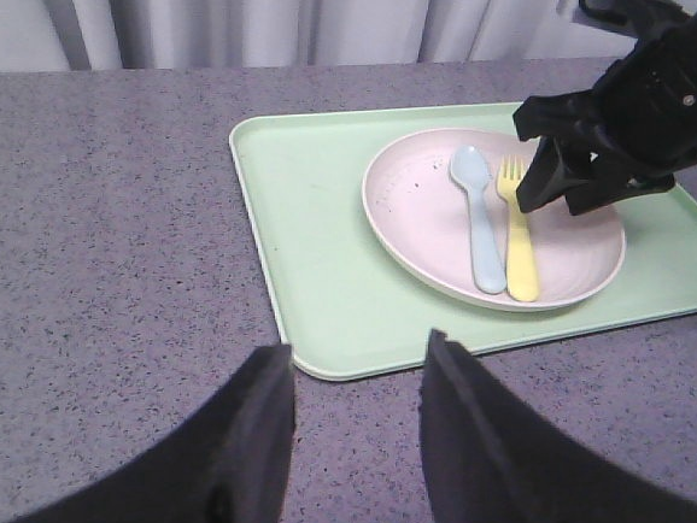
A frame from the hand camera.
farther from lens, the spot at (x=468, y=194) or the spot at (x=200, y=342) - the spot at (x=468, y=194)
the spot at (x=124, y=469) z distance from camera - 73 millimeters
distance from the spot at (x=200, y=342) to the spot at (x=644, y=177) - 297 millimeters
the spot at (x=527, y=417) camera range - 85 millimeters
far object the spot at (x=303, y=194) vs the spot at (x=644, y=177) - the spot at (x=303, y=194)
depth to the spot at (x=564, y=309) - 413 millimeters
